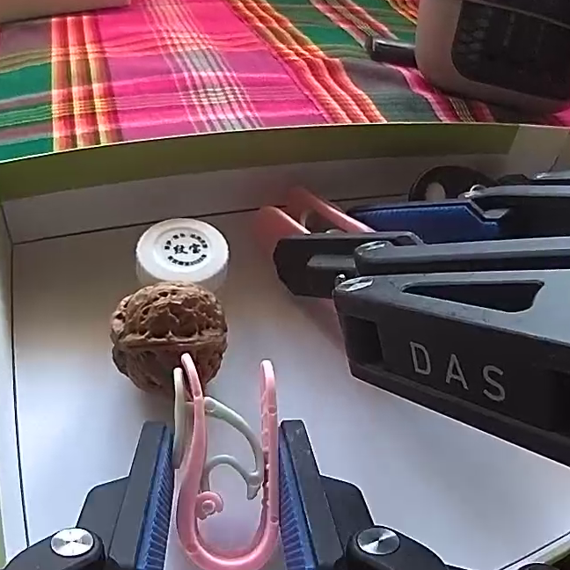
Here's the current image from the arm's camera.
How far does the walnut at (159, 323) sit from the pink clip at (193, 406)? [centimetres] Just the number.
2.3
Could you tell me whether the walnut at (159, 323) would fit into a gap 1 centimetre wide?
No
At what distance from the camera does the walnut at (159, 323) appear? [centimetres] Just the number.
13.0
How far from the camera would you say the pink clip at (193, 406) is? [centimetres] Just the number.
11.9
